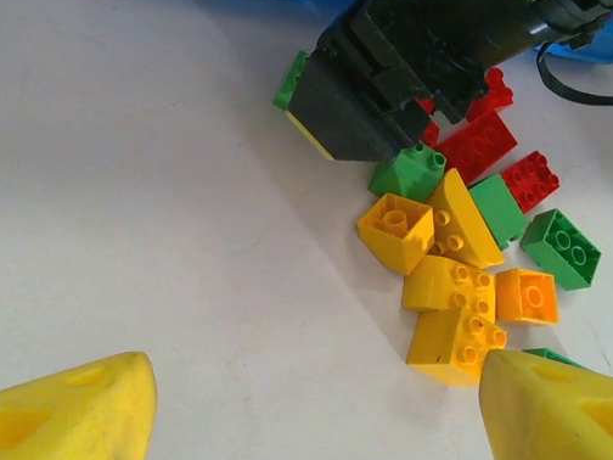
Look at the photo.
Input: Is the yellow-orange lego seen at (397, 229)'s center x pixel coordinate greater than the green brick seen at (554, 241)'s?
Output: no
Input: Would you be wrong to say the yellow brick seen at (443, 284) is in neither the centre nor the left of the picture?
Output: no
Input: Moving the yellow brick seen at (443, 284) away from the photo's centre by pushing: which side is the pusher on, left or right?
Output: left
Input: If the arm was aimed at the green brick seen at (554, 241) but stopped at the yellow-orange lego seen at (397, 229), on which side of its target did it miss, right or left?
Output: left
